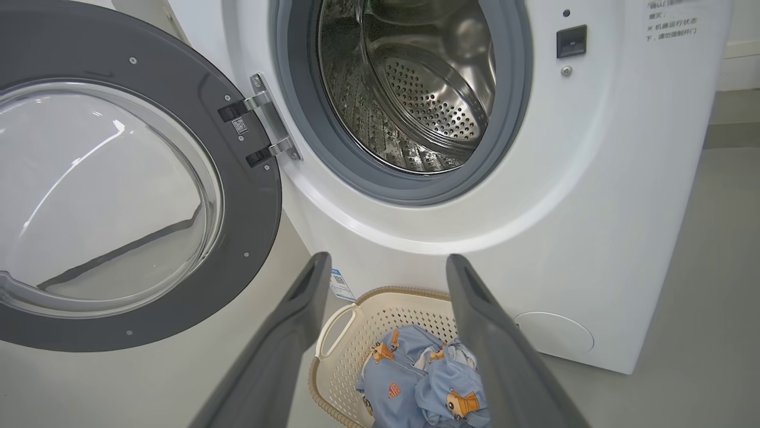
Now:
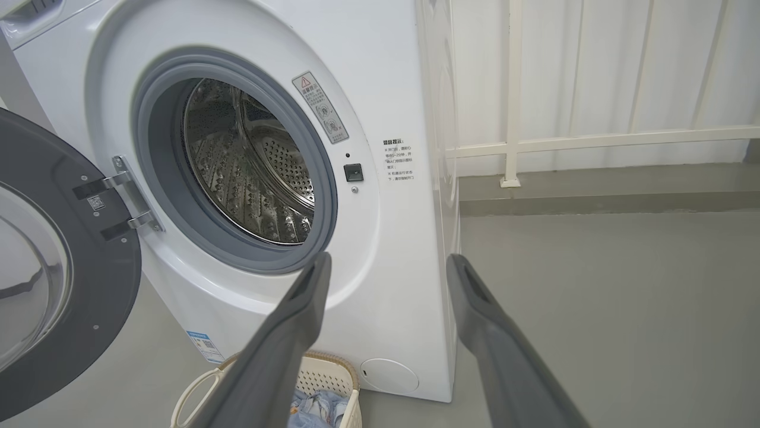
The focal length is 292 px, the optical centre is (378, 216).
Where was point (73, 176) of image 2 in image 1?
[218, 96]
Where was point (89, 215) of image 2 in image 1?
[235, 139]
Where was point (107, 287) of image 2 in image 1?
[255, 215]
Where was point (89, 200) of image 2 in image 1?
[233, 122]
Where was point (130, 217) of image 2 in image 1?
[270, 144]
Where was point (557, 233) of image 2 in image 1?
out of view
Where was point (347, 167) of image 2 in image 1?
[561, 35]
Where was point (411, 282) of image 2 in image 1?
[637, 213]
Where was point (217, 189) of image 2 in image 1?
[344, 118]
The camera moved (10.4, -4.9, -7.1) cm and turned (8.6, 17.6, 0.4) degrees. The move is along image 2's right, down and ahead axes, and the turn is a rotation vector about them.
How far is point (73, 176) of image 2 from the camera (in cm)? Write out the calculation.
In image 1: (218, 96)
Lens distortion: too large to triangulate
Depth by eye ≈ 39.9 cm
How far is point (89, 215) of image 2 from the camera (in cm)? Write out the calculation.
In image 1: (235, 139)
Lens distortion: too large to triangulate
Depth by eye ≈ 42.0 cm
